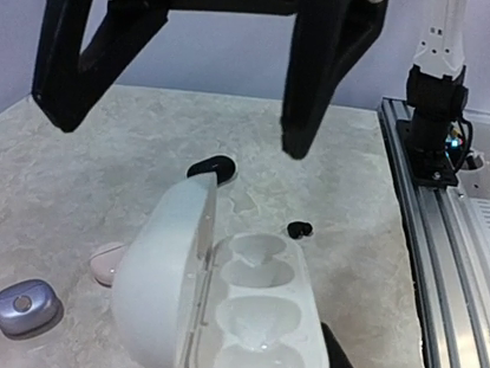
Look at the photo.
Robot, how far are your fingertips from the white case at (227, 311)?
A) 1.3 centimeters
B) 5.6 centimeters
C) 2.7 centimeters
C) 2.7 centimeters
